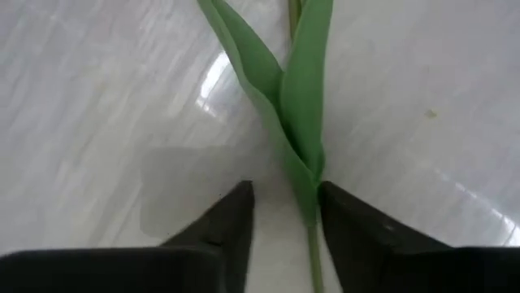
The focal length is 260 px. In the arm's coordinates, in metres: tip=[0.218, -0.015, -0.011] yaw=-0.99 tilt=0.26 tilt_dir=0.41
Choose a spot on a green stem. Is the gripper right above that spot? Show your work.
Green stem: pixel (311, 229)
Going straight down, the gripper lands at: (287, 195)
Gap right in the picture ≈ 0.008 m
Gap up in the picture ≈ -0.013 m
Picture right, in the arm's axes = (cos(yaw), sin(yaw)) = (cos(-0.99), sin(-0.99)) = (0.549, -0.836)
Picture up, in the arm's axes = (-sin(yaw), cos(yaw)) = (0.836, 0.549)
Move = gap right * picture right + gap up * picture up = 0.008 * (0.549, -0.836) + (-0.013) * (0.836, 0.549) = (-0.006, -0.014) m
Target = tip + move = (0.218, -0.015) + (-0.006, -0.014) = (0.212, -0.029) m
Length of the move = sqrt((-0.006)^2 + (-0.014)^2) = 0.015 m
Lined up (within 0.02 m)? 0.015 < 0.02, so yes
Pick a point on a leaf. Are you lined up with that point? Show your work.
Leaf: pixel (302, 82)
Going straight down, the gripper lands at: (287, 195)
Gap right in the picture ≈ 0.003 m
Gap up in the picture ≈ 0.043 m
Picture right, in the arm's axes = (cos(yaw), sin(yaw)) = (cos(-0.99), sin(-0.99)) = (0.549, -0.836)
Picture up, in the arm's axes = (-sin(yaw), cos(yaw)) = (0.836, 0.549)
Move = gap right * picture right + gap up * picture up = 0.003 * (0.549, -0.836) + 0.043 * (0.836, 0.549) = (0.038, 0.021) m
Target = tip + move = (0.218, -0.015) + (0.038, 0.021) = (0.256, 0.006) m
Length of the move = sqrt(0.038^2 + 0.021^2) = 0.043 m
Lined up (within 0.02 m)? 0.043 >= 0.02, so no
